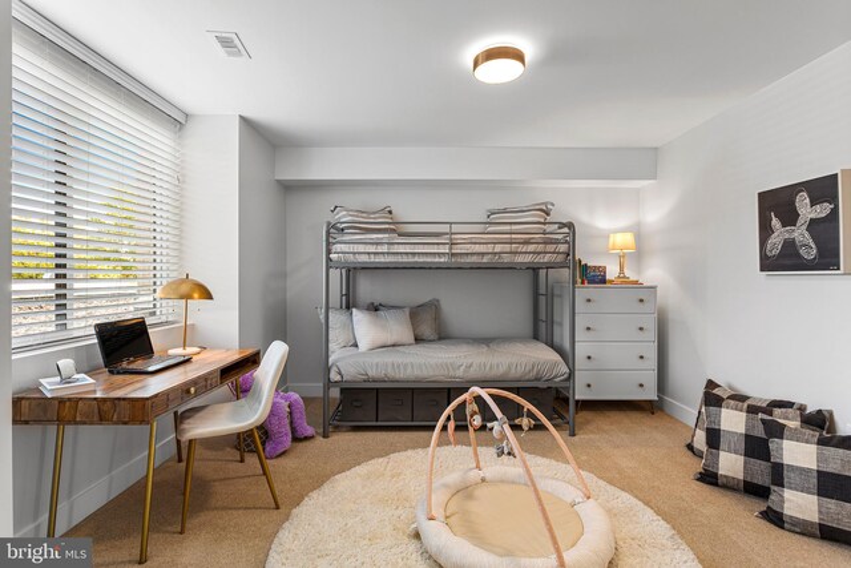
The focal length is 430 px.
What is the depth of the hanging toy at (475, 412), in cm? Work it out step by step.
Endpoints: (469, 399), (477, 430)
Real size ≈ 13.8 cm
Size in pixels = sqrt((477 - 469)^2 + (430 - 399)^2) = 32 px
Depth = focal length * real size / size in pixels = 430 * 13.8 / 32 = 185.4 cm
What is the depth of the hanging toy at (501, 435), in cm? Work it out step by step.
Endpoints: (503, 416), (512, 457)
Real size ≈ 16.4 cm
Size in pixels = sqrt((512 - 503)^2 + (457 - 416)^2) = 42 px
Depth = focal length * real size / size in pixels = 430 * 16.4 / 42 = 167.9 cm
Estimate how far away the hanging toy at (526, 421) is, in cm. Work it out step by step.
Endpoints: (520, 411), (533, 429)
Real size ≈ 8.6 cm
Size in pixels = sqrt((533 - 520)^2 + (429 - 411)^2) = 22 px
Depth = focal length * real size / size in pixels = 430 * 8.6 / 22 = 168.1 cm
